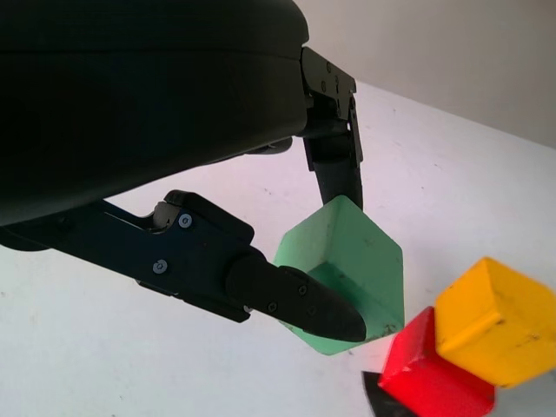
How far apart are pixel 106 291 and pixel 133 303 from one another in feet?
0.060

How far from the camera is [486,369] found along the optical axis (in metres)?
0.181

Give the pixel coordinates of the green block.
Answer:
(347,268)

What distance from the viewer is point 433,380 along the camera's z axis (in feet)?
0.626

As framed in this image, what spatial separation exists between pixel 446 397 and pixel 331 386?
6.5cm

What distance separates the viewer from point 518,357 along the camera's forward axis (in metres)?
0.169

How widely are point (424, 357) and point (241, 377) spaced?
4.14 inches

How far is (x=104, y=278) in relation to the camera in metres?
0.215

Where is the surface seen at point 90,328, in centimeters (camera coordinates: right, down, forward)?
(-10.6, 7.0, 19.2)

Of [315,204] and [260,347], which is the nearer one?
[260,347]

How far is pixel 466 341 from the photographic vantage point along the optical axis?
0.574 ft

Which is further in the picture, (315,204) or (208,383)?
(315,204)

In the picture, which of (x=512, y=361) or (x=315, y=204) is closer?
(x=512, y=361)

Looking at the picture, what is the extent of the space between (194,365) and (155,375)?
2.2 cm

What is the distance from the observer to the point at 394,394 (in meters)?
0.213

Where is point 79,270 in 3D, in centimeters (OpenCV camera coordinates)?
(-12.5, 4.1, 21.4)

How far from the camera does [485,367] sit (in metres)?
0.180

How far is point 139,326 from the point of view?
20.1 cm
